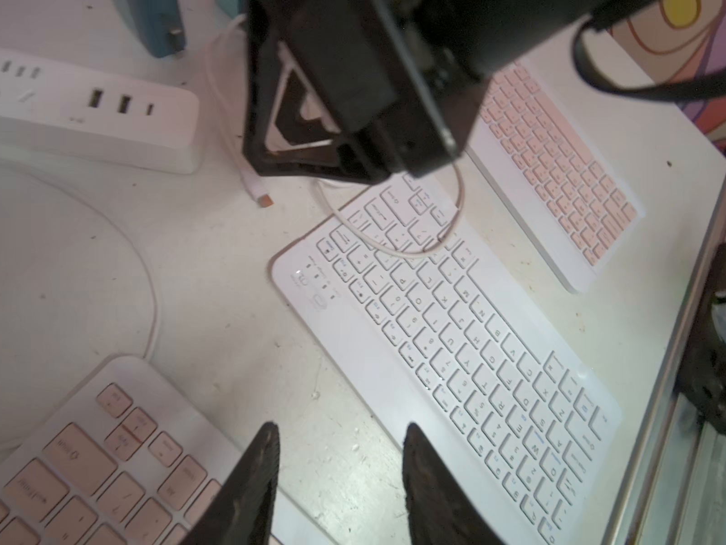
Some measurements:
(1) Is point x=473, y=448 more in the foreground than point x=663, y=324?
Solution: yes
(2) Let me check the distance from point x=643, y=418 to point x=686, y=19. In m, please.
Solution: 0.484 meters
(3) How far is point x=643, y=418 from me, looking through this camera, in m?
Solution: 0.262 meters
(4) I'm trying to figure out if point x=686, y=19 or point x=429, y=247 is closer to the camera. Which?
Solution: point x=429, y=247
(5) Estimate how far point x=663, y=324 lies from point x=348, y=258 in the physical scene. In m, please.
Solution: 0.302 meters
